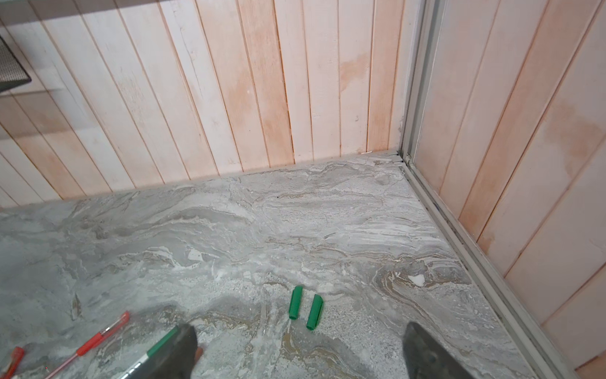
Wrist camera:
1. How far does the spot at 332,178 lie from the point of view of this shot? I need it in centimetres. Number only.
55
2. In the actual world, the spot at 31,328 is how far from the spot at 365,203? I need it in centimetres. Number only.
58
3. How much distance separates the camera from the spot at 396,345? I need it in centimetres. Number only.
29
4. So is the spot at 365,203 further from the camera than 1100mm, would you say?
No.
